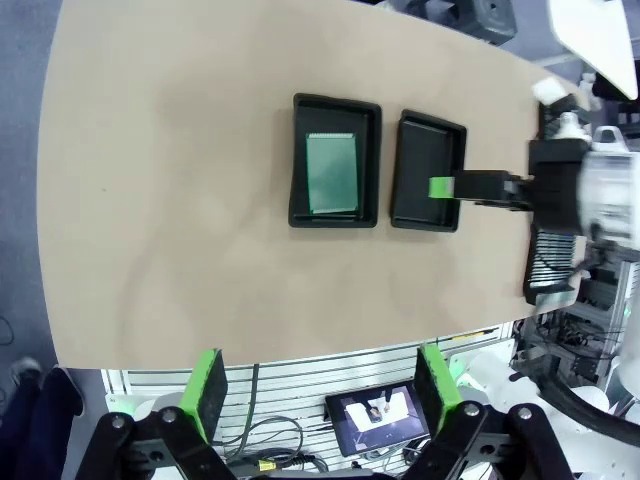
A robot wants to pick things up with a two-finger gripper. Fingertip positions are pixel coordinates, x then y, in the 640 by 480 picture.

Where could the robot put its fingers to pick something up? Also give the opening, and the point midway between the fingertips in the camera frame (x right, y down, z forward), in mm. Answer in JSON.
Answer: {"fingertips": [[275, 169], [302, 173]], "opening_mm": 40, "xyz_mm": [-43, -106, 507]}

